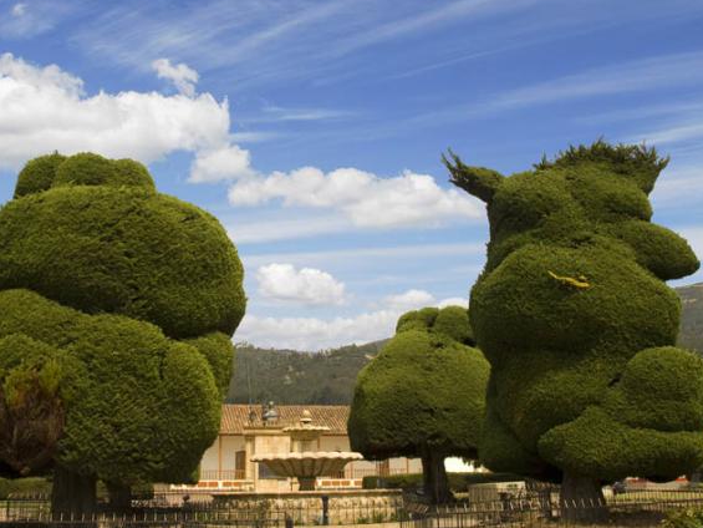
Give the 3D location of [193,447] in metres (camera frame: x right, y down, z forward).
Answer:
(-2.71, 3.14, 12.89)

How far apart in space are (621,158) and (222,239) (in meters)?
9.09

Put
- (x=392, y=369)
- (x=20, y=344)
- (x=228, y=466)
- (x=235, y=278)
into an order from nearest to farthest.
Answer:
(x=20, y=344)
(x=235, y=278)
(x=392, y=369)
(x=228, y=466)

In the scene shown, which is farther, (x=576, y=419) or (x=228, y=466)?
(x=228, y=466)

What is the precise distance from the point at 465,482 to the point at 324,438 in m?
10.2

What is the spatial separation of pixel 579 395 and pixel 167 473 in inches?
307

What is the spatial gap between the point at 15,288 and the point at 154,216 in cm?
274

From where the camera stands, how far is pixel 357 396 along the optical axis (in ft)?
78.5

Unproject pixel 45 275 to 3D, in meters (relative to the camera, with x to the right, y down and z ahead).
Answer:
(-5.28, 0.21, 12.83)

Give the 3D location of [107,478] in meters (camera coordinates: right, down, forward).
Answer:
(-4.04, 3.55, 12.39)

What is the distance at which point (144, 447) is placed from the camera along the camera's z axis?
1241cm

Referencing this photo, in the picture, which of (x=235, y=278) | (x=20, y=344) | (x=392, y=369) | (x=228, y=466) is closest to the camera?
(x=20, y=344)

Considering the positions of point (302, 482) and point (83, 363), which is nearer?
point (83, 363)

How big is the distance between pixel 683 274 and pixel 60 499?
13083mm

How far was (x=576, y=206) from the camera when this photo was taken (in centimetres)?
1609

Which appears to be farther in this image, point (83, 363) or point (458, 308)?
point (458, 308)

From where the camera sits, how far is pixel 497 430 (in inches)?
651

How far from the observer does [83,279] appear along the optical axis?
41.9 ft

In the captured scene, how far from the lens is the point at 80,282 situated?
12783mm

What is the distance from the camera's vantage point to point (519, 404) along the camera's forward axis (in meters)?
15.4

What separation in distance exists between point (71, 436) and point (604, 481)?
10.2m

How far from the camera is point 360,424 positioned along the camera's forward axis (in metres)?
23.2

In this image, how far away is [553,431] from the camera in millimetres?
14840
